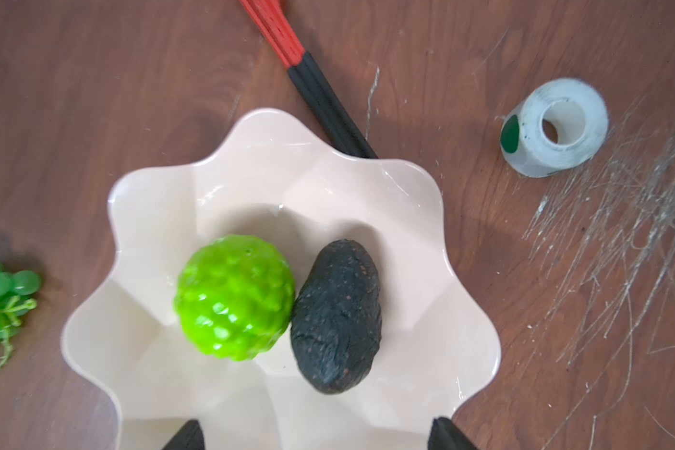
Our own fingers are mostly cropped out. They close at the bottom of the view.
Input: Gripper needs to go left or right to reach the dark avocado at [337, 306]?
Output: Measured against the claw, the dark avocado at [337, 306] lies right.
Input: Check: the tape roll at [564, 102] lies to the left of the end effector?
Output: no
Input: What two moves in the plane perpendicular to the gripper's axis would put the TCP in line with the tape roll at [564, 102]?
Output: The sideways and vertical offset from the gripper's axis to the tape roll at [564, 102] is 16 cm to the right and 8 cm up.
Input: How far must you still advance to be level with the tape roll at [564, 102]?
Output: For the fingertips to be even with the tape roll at [564, 102], the arm must advance 16 cm.
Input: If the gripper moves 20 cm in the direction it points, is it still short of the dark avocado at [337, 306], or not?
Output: no
